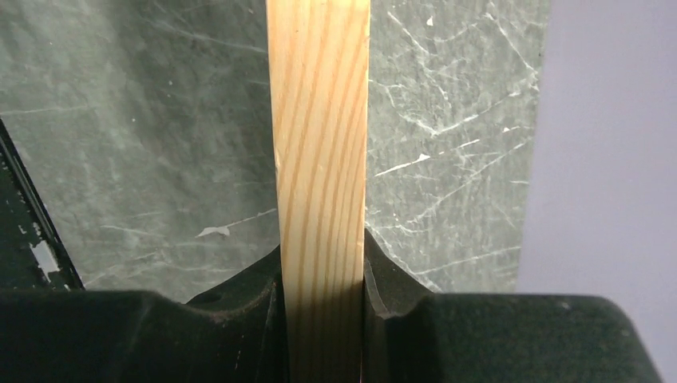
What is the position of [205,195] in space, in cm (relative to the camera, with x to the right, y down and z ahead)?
(-13.9, 0.5, 34.6)

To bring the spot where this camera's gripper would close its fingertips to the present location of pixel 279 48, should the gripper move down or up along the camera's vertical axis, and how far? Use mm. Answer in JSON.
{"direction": "up", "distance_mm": 49}

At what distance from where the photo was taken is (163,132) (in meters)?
0.309

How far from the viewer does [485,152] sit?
1.892ft

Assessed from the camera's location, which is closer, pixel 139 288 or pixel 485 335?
pixel 485 335

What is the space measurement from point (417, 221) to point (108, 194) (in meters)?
0.398

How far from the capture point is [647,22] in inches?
18.57

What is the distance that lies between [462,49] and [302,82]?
0.470 metres

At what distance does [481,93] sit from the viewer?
1.734ft

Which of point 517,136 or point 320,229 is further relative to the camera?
point 517,136

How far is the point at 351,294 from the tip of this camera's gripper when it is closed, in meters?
0.058

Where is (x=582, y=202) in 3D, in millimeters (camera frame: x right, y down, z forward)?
(425, 22, 614)

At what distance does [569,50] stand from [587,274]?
0.406 metres

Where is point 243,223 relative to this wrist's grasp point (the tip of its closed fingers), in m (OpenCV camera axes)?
(-0.104, 0.018, 0.228)

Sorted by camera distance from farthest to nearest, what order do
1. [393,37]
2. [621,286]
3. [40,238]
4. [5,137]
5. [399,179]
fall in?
[621,286]
[399,179]
[393,37]
[40,238]
[5,137]

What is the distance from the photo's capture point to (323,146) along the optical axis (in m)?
0.082

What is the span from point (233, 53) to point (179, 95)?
2.46 inches

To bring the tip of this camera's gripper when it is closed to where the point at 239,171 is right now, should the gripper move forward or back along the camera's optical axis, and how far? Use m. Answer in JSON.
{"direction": "forward", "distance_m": 0.208}

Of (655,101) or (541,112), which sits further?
(541,112)

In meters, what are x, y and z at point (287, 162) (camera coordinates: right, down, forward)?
(-0.014, -0.006, 0.081)

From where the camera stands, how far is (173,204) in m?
0.332

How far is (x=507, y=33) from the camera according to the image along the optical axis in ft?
1.703

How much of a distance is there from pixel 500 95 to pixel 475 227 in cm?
23.1

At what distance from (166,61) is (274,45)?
10.67 inches

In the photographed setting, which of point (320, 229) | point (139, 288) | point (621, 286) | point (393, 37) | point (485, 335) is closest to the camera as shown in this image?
point (485, 335)

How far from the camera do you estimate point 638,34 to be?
0.482 metres

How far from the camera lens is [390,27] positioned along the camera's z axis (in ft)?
1.330
